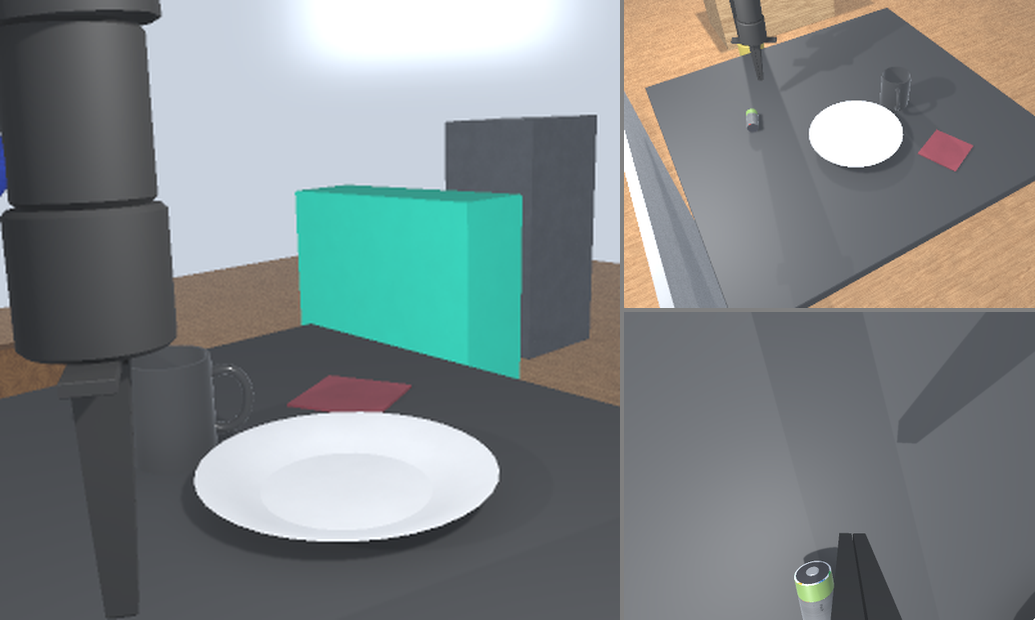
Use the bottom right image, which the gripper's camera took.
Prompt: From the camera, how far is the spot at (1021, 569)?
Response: Depth: 0.208 m.

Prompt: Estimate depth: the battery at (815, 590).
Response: Somewhere near 0.188 m.

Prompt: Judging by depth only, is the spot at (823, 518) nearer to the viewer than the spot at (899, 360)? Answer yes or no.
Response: No

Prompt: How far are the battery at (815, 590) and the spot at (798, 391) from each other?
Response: Roughly 0.163 m.

